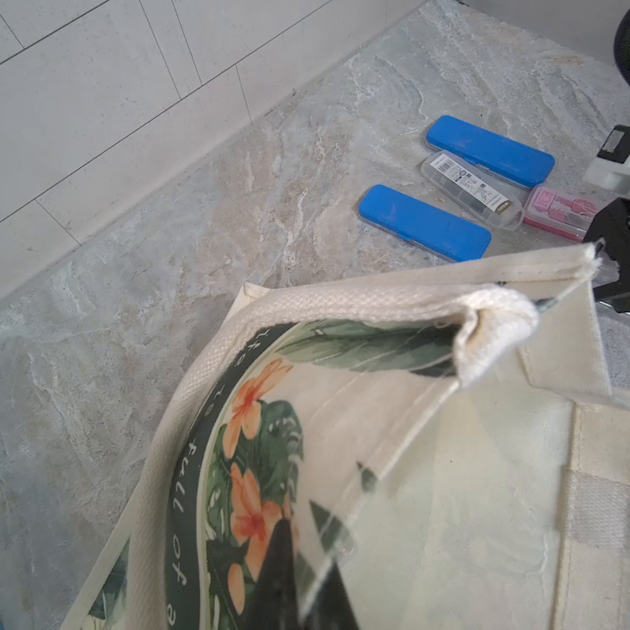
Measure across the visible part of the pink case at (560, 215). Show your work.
True span ≈ 5.0 cm
Endpoints: (554, 233), (568, 193)
Apparent span = √((568 - 554)² + (233 - 193)²) = 42 px
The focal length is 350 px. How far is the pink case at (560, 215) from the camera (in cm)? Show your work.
Distance from the camera = focal length × true span / apparent span = 350 × 5.0 / 42 = 41.7 cm
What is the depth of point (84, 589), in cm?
32.3
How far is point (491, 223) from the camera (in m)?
0.429
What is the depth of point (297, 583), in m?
0.069
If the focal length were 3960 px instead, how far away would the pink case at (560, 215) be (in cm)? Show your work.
Distance from the camera = focal length × true span / apparent span = 3960 × 5.0 / 42 = 471.4 cm
